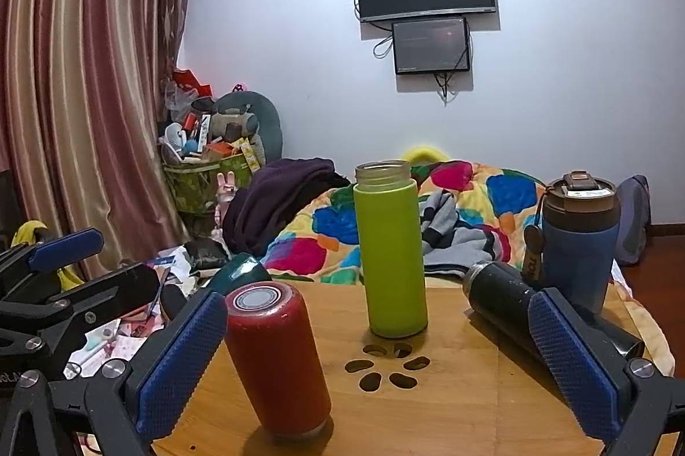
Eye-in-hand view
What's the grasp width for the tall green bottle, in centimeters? 6.0cm
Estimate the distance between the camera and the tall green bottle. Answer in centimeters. 32.6cm
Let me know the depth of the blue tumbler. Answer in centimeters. 28.0cm
